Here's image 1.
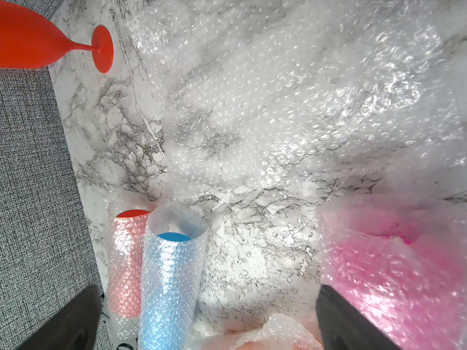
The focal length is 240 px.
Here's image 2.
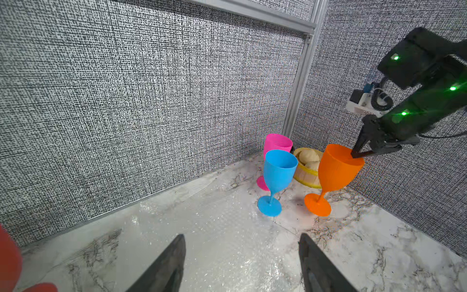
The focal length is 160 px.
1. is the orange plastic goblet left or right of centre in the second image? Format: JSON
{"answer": "right"}
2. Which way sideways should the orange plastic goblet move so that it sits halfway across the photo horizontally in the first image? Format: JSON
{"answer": "right"}
